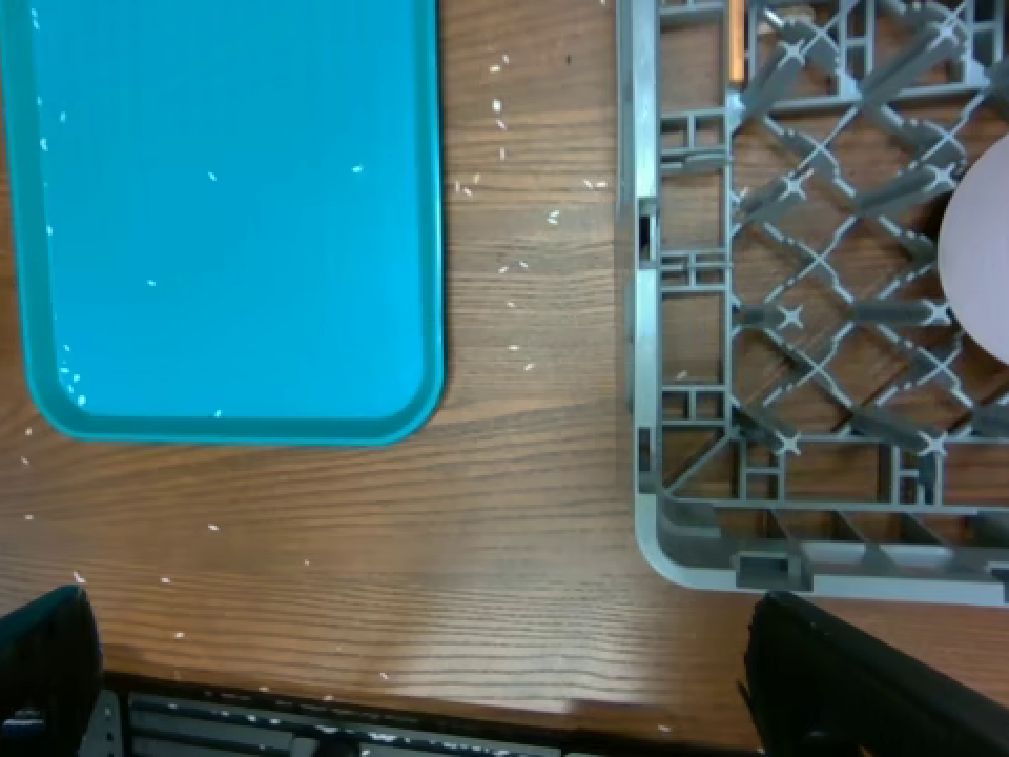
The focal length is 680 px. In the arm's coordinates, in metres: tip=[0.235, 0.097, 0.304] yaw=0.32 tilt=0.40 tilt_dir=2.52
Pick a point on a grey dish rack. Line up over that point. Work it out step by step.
Grey dish rack: at (911, 493)
Going straight down, the gripper lands at: (552, 380)
Error right in the image ≈ 0.181 m
Error up in the image ≈ -0.049 m
Image right, in the arm's axes = (cos(yaw), sin(yaw)) = (cos(0.32), sin(0.32)) = (0.949, 0.315)
Image up, in the arm's axes = (-sin(yaw), cos(yaw)) = (-0.315, 0.949)
Move = error right × image right + error up × image up = 0.181 × (0.949, 0.315) + (-0.049) × (-0.315, 0.949) = (0.187, 0.011) m
New position = tip + move = (0.235, 0.097) + (0.187, 0.011) = (0.422, 0.108) m
Length of the move = √(0.187² + 0.011²) = 0.187 m
Lined up already (within 0.02 m)? 0.187 ≥ 0.02, so no
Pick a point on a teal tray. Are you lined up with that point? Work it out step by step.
Teal tray: at (223, 123)
Going straight down, the gripper lands at: (552, 380)
Error right in the image ≈ -0.212 m
Error up in the image ≈ 0.158 m
Image right, in the arm's axes = (cos(yaw), sin(yaw)) = (cos(0.32), sin(0.32)) = (0.949, 0.315)
Image up, in the arm's axes = (-sin(yaw), cos(yaw)) = (-0.315, 0.949)
Move = error right × image right + error up × image up = -0.212 × (0.949, 0.315) + 0.158 × (-0.315, 0.949) = (-0.251, 0.083) m
New position = tip + move = (0.235, 0.097) + (-0.251, 0.083) = (-0.016, 0.180) m
Length of the move = √((-0.251)² + 0.083²) = 0.264 m
Lined up (within 0.02 m)? 0.264 ≥ 0.02, so no
